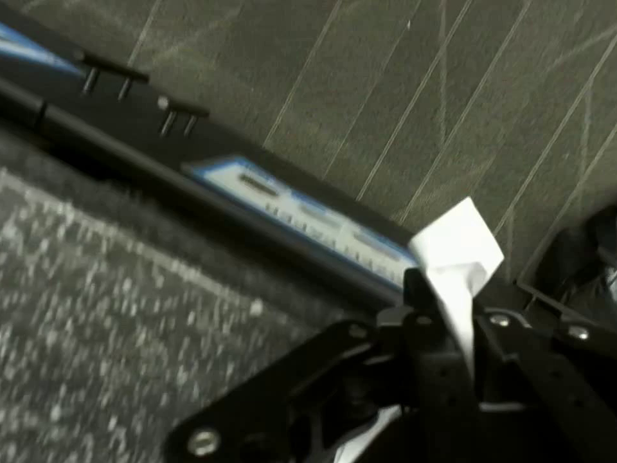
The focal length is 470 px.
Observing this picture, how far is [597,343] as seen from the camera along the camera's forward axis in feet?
0.350

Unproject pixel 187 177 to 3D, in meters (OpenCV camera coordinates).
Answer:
(-0.086, -0.038, 0.346)

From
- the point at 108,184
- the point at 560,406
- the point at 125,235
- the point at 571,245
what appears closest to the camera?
the point at 560,406

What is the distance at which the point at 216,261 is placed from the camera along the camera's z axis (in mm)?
176

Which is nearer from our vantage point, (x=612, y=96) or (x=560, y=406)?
(x=560, y=406)

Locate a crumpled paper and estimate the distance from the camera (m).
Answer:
[457,238], 0.146 m

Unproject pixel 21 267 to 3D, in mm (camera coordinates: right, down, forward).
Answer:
(-98, 13, 172)

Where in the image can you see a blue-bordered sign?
(316, 226)

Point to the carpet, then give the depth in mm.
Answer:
(424, 96), 978 mm

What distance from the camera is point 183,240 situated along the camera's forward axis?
178 mm

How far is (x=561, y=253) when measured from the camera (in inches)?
38.09

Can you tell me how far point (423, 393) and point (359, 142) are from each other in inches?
36.93

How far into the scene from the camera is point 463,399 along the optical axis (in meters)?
0.086

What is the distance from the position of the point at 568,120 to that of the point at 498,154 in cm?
16.8

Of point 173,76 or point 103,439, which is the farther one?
point 173,76

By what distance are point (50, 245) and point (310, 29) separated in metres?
0.898

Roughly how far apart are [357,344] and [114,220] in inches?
4.01

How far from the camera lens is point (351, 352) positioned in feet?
0.360

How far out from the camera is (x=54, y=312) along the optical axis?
174 millimetres

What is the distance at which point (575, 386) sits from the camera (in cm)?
8.6
